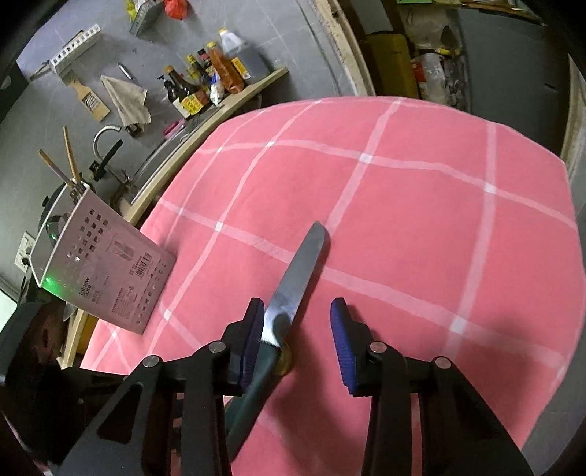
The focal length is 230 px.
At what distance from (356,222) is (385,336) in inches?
3.13

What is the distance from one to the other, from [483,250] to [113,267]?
1.009 feet

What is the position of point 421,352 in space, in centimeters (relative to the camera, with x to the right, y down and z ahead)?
(6.5, 5.5, 9.4)

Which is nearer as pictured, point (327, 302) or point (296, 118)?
point (327, 302)

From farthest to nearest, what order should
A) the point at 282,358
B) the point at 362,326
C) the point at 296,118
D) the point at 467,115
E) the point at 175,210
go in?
the point at 175,210 → the point at 296,118 → the point at 467,115 → the point at 282,358 → the point at 362,326

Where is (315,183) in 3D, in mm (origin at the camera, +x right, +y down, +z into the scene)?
(17, -53, 182)

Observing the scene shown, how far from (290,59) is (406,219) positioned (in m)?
0.738

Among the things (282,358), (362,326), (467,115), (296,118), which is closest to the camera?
(362,326)

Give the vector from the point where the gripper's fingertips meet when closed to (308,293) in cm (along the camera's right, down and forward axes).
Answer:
(0.8, -0.6, 1.4)

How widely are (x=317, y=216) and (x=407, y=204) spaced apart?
68 mm

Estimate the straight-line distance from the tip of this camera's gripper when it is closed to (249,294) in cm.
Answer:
4.9

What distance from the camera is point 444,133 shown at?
0.486 ft

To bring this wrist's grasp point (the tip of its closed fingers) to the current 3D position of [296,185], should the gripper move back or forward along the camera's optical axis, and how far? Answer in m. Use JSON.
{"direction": "forward", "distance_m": 0.060}

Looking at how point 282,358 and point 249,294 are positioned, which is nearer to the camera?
point 282,358

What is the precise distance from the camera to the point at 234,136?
0.289m

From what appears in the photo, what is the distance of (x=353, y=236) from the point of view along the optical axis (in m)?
0.149

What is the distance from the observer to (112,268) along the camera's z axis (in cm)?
17.4

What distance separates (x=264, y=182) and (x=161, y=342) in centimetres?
18.6

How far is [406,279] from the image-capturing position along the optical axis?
118 mm

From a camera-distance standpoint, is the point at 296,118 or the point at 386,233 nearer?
the point at 386,233

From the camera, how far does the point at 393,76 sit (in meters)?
1.022

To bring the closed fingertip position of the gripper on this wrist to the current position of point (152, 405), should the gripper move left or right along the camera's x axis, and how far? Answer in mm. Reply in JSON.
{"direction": "left", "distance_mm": 45}

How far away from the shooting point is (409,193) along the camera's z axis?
14.2 centimetres

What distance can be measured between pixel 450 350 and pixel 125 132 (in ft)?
3.784

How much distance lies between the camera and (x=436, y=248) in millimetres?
116

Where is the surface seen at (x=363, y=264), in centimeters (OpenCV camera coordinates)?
(4.3, 1.1, 13.6)

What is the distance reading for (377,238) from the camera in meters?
0.139
